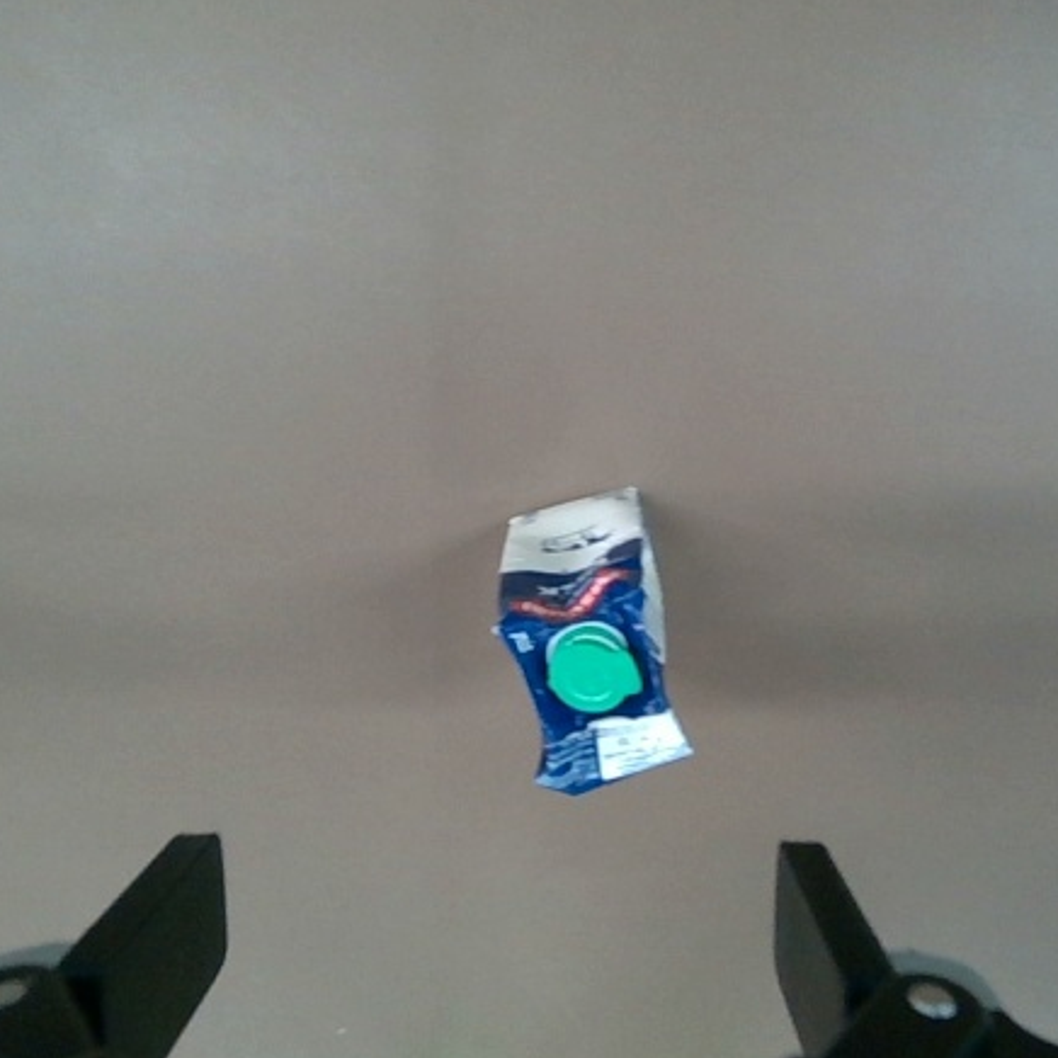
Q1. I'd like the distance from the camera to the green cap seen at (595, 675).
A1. I'd estimate 356 millimetres.

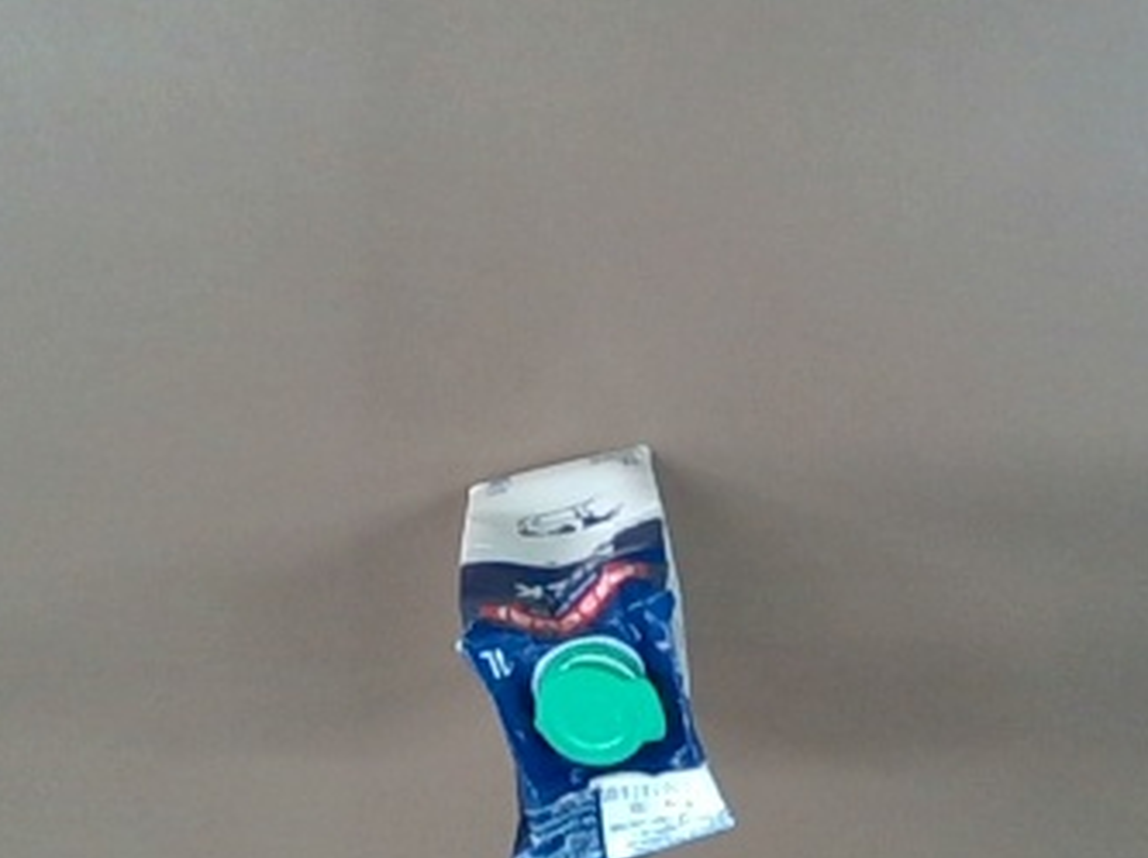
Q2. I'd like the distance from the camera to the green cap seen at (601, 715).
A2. I'd estimate 355 millimetres.

